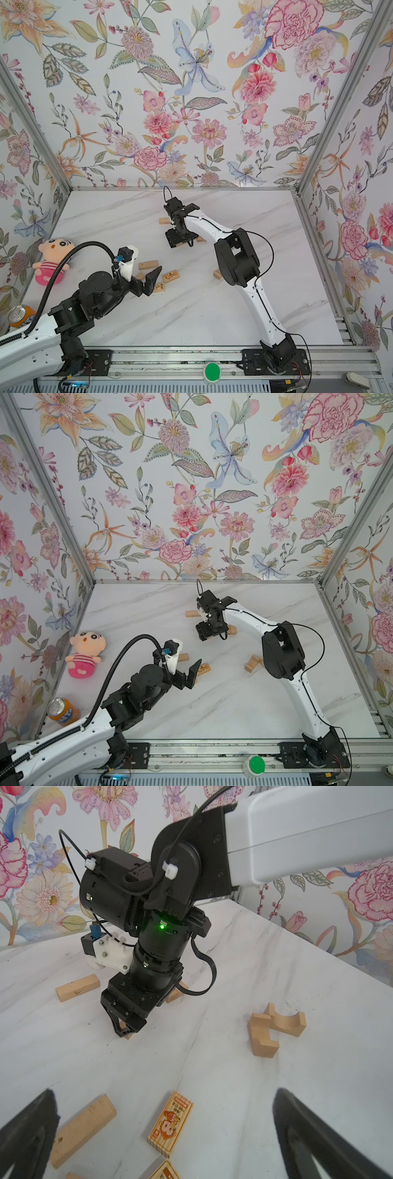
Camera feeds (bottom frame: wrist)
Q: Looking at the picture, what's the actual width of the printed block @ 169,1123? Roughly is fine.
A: 3 cm wide.
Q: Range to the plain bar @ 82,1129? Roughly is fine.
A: About 25 cm from the camera.
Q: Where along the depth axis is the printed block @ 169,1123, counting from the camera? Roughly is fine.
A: I'd say 26 cm.
